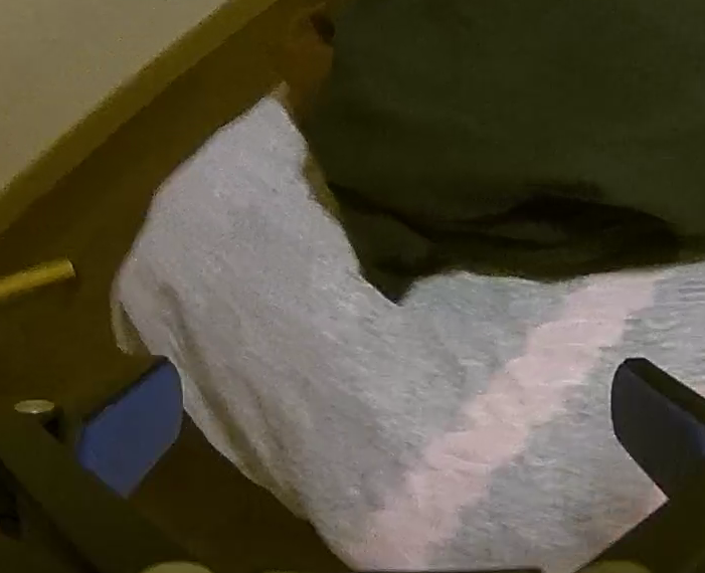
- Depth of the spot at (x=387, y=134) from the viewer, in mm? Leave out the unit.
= 375
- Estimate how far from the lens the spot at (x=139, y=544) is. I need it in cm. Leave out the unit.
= 7.4
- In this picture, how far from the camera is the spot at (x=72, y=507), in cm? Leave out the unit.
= 8.0
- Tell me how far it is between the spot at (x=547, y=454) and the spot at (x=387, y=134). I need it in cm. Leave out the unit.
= 17.9
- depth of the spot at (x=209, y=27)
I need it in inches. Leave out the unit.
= 52.3
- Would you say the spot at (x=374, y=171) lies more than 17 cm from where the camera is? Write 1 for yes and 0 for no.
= 1
